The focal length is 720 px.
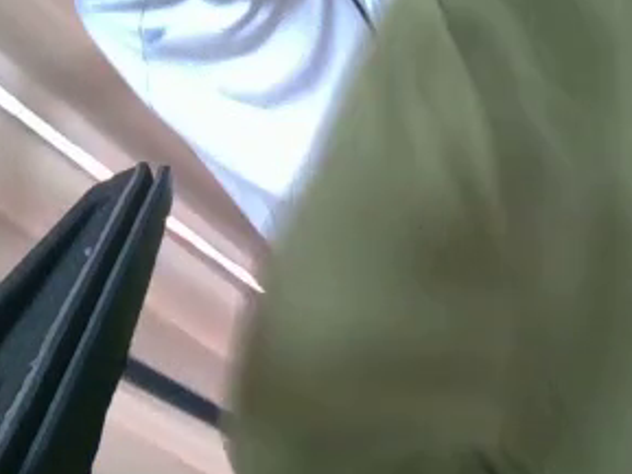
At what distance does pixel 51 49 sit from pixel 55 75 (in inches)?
1.12

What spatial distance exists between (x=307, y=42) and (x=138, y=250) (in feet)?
1.754

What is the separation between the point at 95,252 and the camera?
0.427ft

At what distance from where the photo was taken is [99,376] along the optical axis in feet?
0.424

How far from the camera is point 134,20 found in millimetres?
653

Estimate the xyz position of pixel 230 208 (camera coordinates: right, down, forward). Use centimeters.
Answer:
(-11.5, -4.1, 100.4)

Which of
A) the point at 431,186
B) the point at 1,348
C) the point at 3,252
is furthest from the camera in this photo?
the point at 3,252

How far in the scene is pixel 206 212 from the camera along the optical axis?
3.247 ft

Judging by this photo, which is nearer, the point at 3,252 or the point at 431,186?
the point at 431,186

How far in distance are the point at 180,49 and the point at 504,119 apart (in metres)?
0.480

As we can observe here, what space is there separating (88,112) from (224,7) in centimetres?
29.7

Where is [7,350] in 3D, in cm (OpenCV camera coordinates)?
(-4.6, 1.7, 11.2)

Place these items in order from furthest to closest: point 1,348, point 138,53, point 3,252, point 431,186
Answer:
point 3,252 > point 138,53 > point 431,186 > point 1,348

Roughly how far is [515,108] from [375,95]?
55 mm

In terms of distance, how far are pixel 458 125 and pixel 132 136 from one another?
700mm

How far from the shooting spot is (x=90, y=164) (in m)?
0.879

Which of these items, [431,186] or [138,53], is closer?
[431,186]

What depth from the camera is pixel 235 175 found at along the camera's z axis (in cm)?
78.9

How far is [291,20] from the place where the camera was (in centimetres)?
62.3

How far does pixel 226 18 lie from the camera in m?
0.633

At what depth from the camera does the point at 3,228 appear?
2.918ft

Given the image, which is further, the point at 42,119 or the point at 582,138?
the point at 42,119

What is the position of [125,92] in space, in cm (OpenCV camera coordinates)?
(-22.5, -17.4, 87.5)
